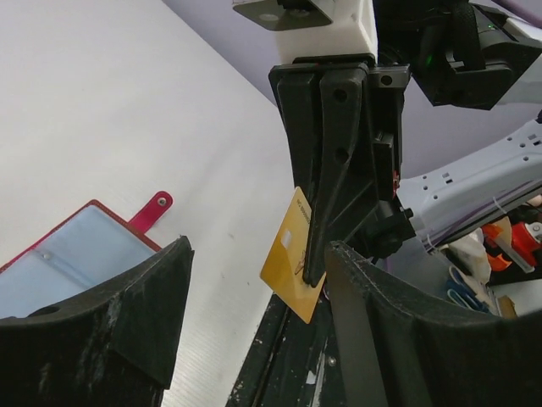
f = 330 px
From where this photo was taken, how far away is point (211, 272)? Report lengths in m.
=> 0.391 m
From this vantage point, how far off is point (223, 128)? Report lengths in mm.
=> 567 mm
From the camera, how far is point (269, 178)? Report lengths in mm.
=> 569 mm
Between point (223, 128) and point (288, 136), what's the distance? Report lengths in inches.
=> 15.3 in
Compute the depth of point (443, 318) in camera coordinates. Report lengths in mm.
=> 63 mm
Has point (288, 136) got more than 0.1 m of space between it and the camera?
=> yes
